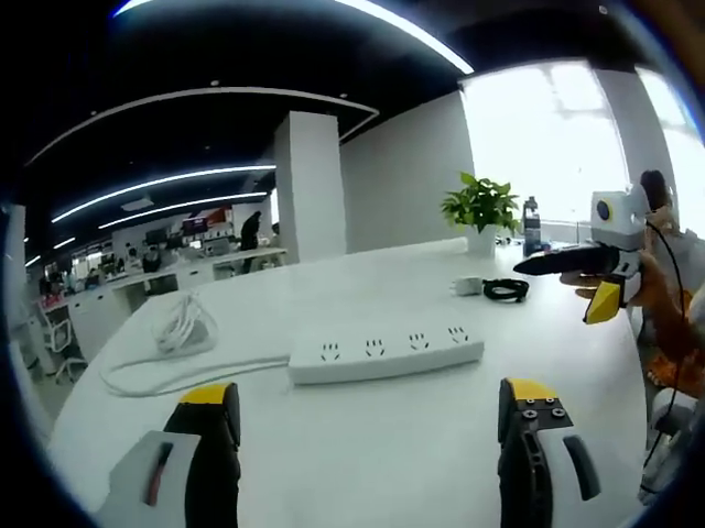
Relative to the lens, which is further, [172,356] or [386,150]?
[386,150]

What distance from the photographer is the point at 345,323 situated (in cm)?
35.9

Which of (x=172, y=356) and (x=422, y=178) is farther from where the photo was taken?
(x=422, y=178)

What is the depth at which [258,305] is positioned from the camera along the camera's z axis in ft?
1.601

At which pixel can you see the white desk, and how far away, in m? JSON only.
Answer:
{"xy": [364, 452], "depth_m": 0.128}

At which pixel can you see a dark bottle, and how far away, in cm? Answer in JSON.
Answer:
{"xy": [532, 226], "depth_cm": 72.5}

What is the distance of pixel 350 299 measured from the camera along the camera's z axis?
1.558 ft

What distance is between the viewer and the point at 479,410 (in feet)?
0.488

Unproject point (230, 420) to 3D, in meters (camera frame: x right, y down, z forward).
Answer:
(-0.055, 0.059, 0.071)

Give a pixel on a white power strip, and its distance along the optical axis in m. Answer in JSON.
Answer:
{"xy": [386, 351], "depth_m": 0.221}

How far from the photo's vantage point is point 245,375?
0.227 meters

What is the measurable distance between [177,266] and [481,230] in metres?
2.394

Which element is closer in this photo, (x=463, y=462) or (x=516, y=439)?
(x=516, y=439)

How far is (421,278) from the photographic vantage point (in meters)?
0.587

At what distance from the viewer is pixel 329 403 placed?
0.185 meters

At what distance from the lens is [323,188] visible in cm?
272.8

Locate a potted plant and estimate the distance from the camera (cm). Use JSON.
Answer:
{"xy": [483, 208], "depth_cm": 85.7}

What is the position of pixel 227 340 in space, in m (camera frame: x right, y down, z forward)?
(-0.216, 0.101, 0.317)

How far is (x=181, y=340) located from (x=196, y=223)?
16.133ft

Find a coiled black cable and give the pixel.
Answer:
(505, 292)

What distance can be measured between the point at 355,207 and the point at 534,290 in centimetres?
357.7

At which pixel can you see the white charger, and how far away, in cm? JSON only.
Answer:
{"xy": [467, 286], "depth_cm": 42.4}

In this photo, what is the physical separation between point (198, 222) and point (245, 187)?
4.484 ft
